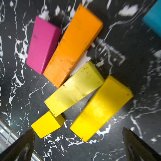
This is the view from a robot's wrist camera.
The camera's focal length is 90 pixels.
**Question:** How much should the hand move in the plane at right angles to the fingers to point right at the pink block @ (43, 44)?
**Answer:** left: 4.5 cm, up: 7.6 cm

**Question:** So if I just push forward from here, do I pass within 1.9 cm of the pale yellow block @ (74, 89)? Answer yes or no.
**Answer:** no

**Question:** What move in the plane at right angles to the fingers makes the tool tip face the orange block @ (74, 44) head-on?
**Answer:** left: 0.7 cm, up: 7.7 cm

**Question:** Range to the orange block @ (74, 44)?
**Answer:** around 9.8 cm

